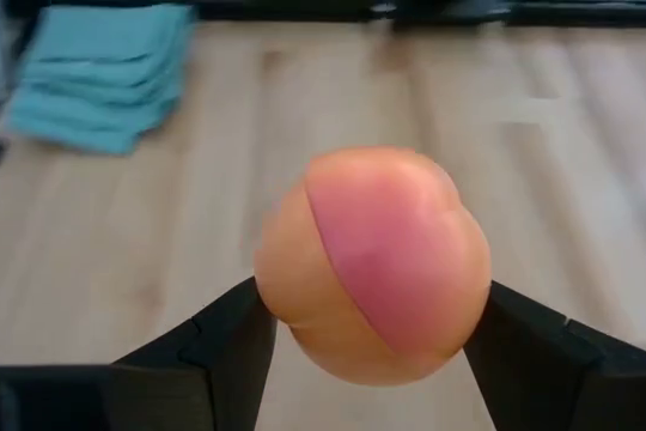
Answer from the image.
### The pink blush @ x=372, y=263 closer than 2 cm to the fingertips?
No.

